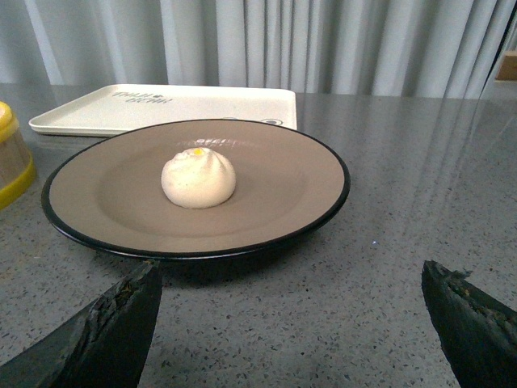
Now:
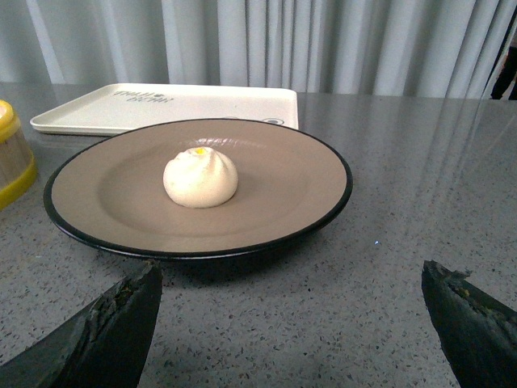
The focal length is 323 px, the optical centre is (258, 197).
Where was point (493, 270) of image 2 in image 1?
[490, 269]
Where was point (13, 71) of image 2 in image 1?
[12, 72]
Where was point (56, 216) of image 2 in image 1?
[54, 217]
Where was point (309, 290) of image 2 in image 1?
[307, 290]
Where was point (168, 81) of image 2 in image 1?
[167, 82]
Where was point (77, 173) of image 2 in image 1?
[76, 174]
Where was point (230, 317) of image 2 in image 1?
[228, 317]
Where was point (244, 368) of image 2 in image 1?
[241, 368]
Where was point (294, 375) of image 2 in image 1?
[291, 375]
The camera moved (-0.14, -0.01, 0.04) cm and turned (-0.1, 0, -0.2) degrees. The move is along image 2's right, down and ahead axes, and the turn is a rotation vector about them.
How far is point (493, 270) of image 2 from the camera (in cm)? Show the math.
Same point in image 1: (490, 269)
Lens distortion: small
Without the rotation = (490, 269) rotated by (0.1, 0, 0.2) degrees = (490, 269)
Shift in x = 490 - 493 = -3 px, too small to triangulate
Depth by eye ≈ 22.6 cm
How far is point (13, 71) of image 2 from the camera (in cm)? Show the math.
Same point in image 1: (12, 72)
Lens distortion: small
Without the rotation = (12, 72) rotated by (0.1, 0, 0.2) degrees = (12, 70)
Shift in x = 12 - 13 = -1 px, too small to triangulate
Depth by eye ≈ 72.3 cm
